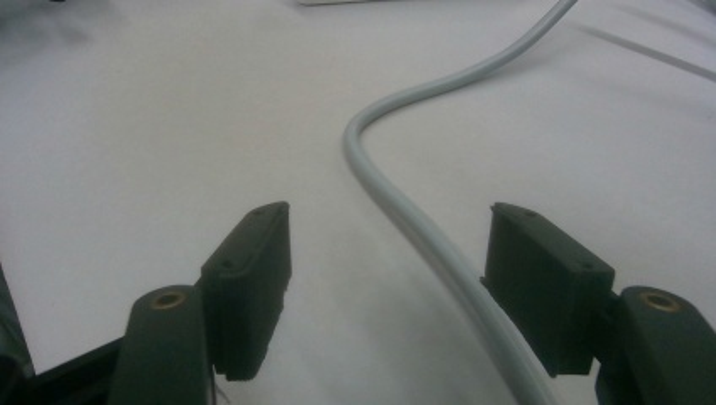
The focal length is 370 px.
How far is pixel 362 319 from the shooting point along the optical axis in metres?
0.133

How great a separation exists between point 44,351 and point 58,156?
0.350 feet

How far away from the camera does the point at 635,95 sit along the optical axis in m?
0.186

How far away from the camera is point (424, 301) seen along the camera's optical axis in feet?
0.443

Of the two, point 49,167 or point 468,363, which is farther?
point 49,167

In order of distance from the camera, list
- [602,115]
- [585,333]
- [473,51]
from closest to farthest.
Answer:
1. [585,333]
2. [602,115]
3. [473,51]

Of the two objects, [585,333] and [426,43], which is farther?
[426,43]

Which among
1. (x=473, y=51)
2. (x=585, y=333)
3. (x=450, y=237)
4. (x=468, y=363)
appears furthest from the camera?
(x=473, y=51)

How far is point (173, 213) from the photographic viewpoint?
165mm

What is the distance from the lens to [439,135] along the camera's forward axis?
0.587 feet

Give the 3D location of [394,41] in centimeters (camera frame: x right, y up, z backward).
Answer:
(2.2, 9.7, -22.1)

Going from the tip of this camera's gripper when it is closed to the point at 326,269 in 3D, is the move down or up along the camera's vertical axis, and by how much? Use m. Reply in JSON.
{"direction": "down", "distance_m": 0.020}

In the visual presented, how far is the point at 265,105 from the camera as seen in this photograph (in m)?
0.200

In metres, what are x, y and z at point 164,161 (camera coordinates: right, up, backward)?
(-0.097, 0.021, -0.184)

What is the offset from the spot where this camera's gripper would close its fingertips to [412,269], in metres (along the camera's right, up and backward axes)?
(0.013, -0.019, -0.030)

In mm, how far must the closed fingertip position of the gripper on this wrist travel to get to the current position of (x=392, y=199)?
45

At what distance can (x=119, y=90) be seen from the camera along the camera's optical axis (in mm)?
218

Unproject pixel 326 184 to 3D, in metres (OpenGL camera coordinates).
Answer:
(-0.014, 0.008, -0.167)

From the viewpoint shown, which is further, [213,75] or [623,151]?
[213,75]

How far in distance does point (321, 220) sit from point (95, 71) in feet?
0.627

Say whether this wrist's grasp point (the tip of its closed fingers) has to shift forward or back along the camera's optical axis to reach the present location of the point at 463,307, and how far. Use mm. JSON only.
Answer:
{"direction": "forward", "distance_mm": 20}

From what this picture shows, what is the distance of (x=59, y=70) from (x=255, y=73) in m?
0.133

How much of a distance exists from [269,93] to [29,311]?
0.145 m

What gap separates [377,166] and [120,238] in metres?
0.118

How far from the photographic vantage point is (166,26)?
0.254 meters

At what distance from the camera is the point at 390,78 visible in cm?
20.3

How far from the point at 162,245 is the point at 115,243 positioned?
0.88 inches
